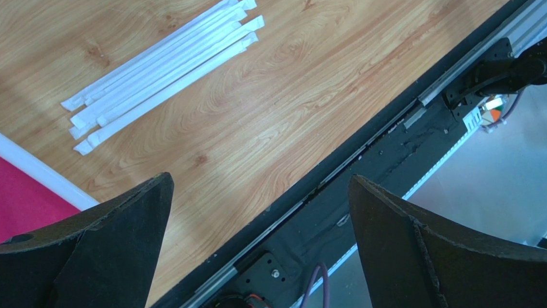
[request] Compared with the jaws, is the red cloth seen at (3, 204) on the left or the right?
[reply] left
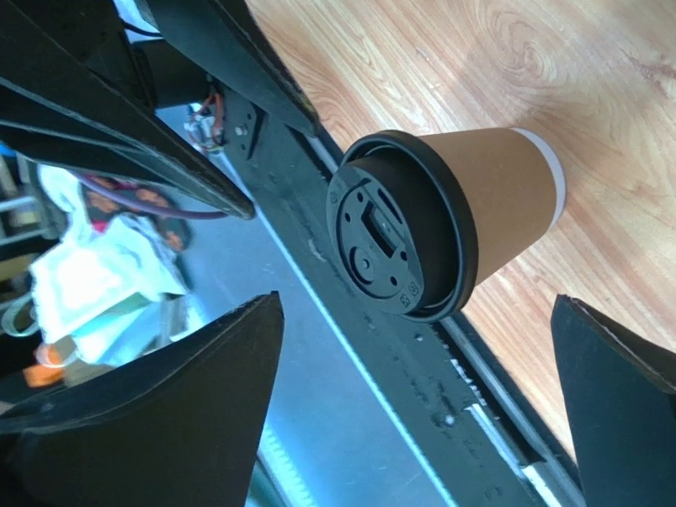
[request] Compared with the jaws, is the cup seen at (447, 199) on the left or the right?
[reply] right
